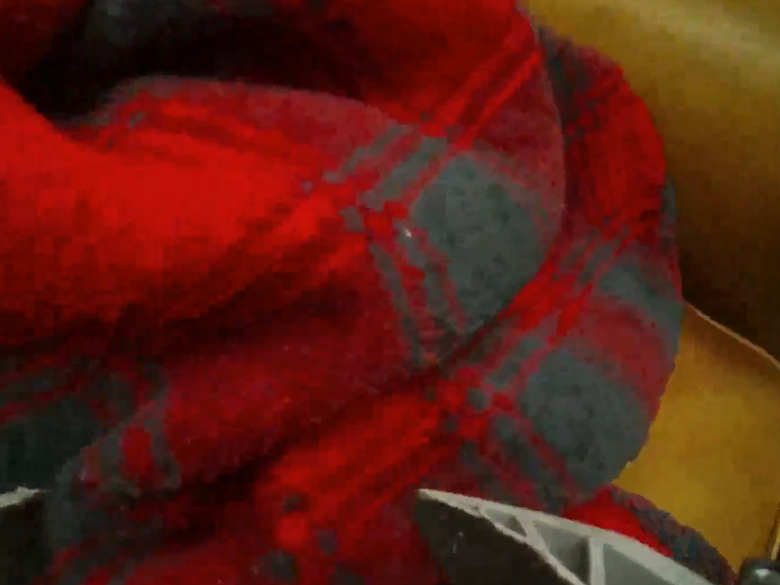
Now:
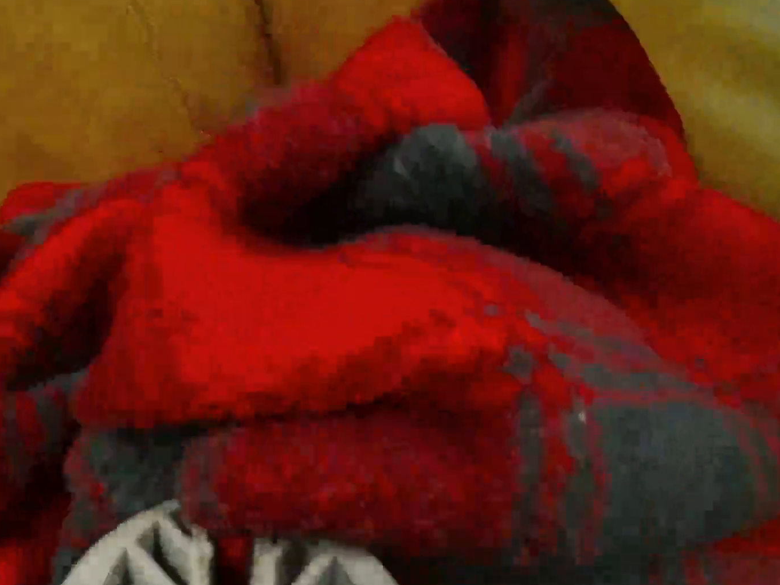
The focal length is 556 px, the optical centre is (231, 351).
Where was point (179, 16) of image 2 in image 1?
out of view
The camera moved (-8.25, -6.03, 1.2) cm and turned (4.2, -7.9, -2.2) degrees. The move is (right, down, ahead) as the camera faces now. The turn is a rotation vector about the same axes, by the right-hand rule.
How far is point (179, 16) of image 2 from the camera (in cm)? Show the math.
Same point in image 1: out of view, so can't triangulate
Depth by eye ~ 40.2 cm
